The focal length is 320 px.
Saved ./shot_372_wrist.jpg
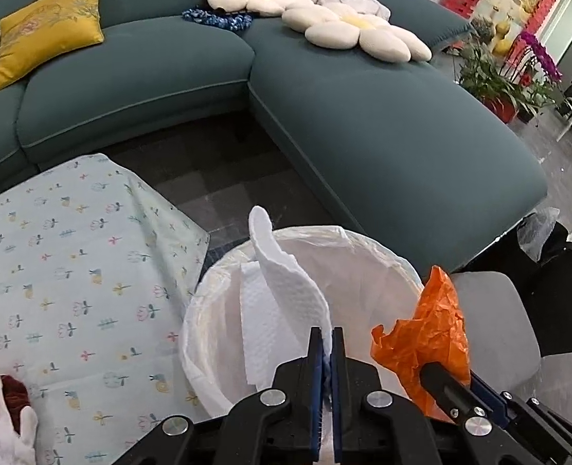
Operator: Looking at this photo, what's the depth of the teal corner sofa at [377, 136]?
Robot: Depth: 60.1 centimetres.
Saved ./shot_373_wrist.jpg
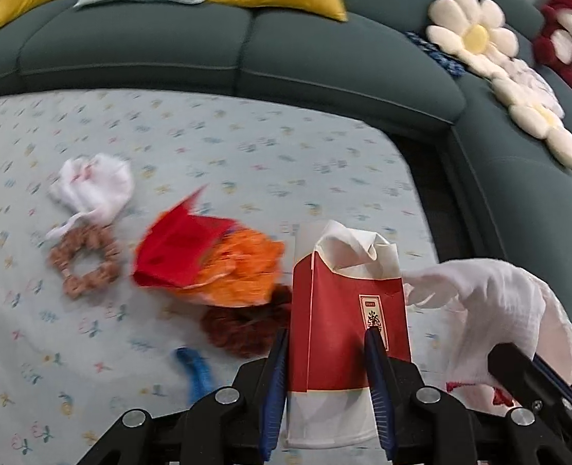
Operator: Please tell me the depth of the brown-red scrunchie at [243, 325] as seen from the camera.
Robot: Somewhere near 24.3 centimetres.
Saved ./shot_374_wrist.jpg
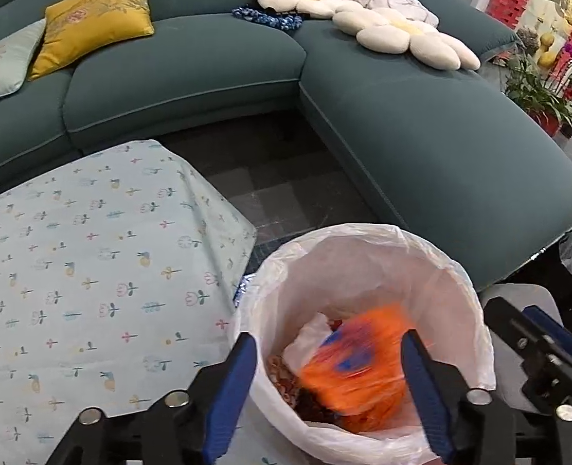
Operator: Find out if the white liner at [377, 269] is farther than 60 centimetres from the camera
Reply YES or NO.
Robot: NO
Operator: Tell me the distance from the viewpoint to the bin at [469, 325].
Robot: Depth: 29.1 centimetres.
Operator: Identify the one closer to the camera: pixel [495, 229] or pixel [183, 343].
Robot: pixel [183, 343]
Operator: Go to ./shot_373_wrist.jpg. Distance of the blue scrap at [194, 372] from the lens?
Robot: Looks like 22.9 centimetres.
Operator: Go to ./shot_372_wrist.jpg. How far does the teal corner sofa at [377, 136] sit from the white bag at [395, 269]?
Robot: approx 35.7 centimetres
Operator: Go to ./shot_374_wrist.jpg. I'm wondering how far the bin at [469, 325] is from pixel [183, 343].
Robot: My estimate is 29.4 centimetres.
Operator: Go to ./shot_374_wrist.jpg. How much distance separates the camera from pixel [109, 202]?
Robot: Somewhere near 35.9 centimetres.
